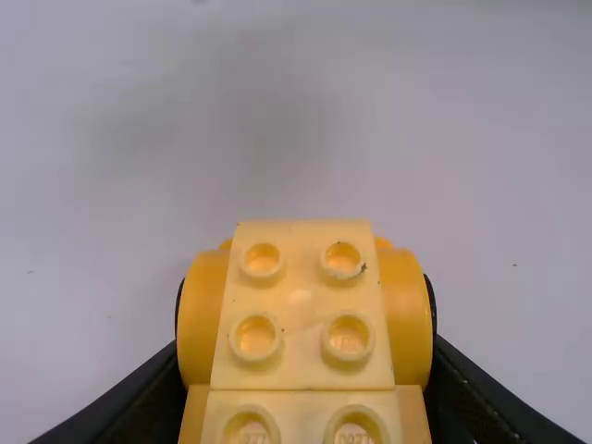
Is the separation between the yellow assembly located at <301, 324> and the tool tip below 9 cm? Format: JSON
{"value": true}

